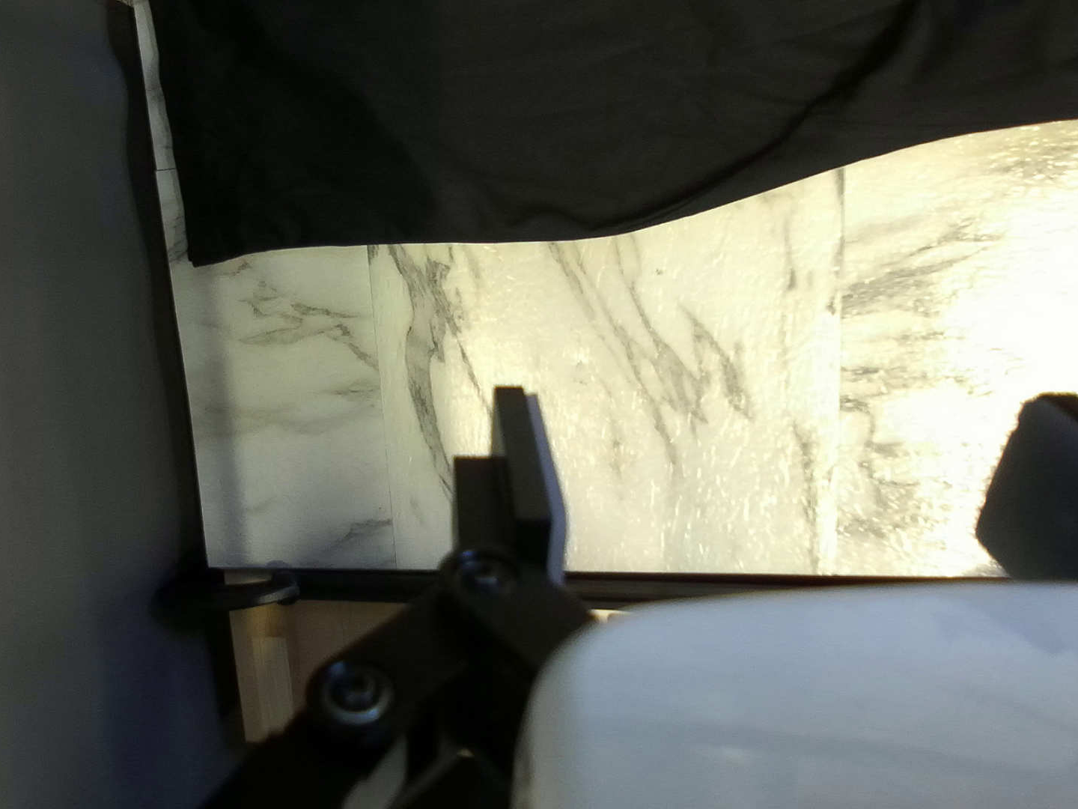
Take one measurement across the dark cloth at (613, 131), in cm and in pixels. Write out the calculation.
Actual span ≈ 51.2 cm
Opposite edges: (173, 131), (971, 131)
Span in pixels = 971 - 173 = 798 px
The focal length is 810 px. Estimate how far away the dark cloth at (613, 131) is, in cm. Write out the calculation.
Distance = focal length × actual span / span in pixels = 810 × 51.2 / 798 = 52.0 cm
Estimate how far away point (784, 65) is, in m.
0.487
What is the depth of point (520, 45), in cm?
51.9
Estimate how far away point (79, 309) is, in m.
0.550
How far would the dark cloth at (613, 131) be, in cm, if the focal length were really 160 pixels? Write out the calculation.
Distance = focal length × actual span / span in pixels = 160 × 51.2 / 798 = 10.3 cm
